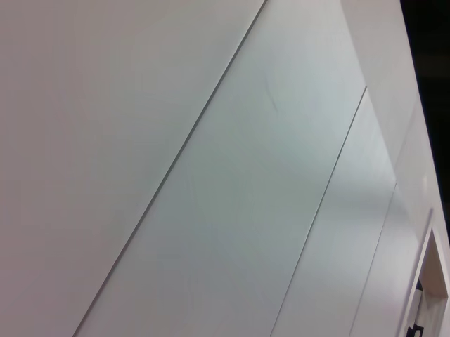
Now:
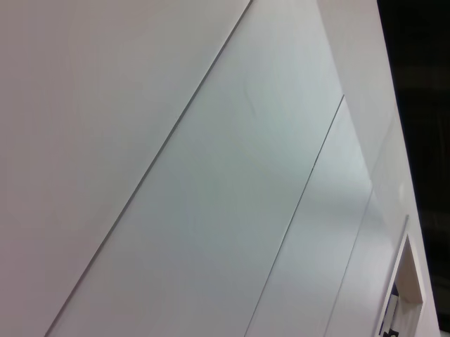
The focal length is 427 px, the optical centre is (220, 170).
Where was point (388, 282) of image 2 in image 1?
[413, 277]
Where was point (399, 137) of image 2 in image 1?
[422, 128]
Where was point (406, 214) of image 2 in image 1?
[430, 207]
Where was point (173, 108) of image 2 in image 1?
[191, 109]
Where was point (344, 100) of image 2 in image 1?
[367, 92]
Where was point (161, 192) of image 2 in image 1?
[180, 197]
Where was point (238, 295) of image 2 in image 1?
[262, 298]
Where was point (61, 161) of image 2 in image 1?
[77, 170]
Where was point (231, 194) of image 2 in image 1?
[252, 195]
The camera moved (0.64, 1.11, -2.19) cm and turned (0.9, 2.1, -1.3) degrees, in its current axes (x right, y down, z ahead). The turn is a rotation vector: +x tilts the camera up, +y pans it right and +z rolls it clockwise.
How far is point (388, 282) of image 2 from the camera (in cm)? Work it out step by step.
Match in image 1: (413, 277)
Lens distortion: small
Corrected for the turn = (413, 277) rotated by (-0.9, -2.1, 1.3) degrees = (393, 287)
Disparity in x = 393 - 388 = 5 px, too small to triangulate
Depth ~ 154.1 cm
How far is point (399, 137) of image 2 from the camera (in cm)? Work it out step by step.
Match in image 1: (422, 128)
Lens distortion: small
Corrected for the turn = (422, 128) rotated by (-0.9, -2.1, 1.3) degrees = (404, 140)
Disparity in x = 404 - 399 = 5 px, too small to triangulate
Depth ~ 144.0 cm
